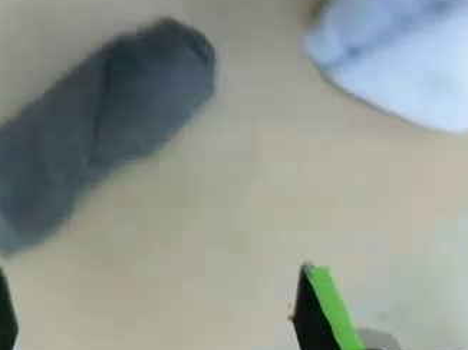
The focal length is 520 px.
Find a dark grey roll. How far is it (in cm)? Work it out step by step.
Location: (128, 98)
Edges: (51, 87), (115, 169)
Size in pixels = √((115 − 51)² + (169 − 87)²) = 104 px
Real size ≈ 6.9 cm
Depth = focal length × real size / size in pixels = 520 × 6.9 / 104 = 34.5 cm
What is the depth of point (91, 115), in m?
0.327
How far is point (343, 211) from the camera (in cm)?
44.4
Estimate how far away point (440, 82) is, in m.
0.347
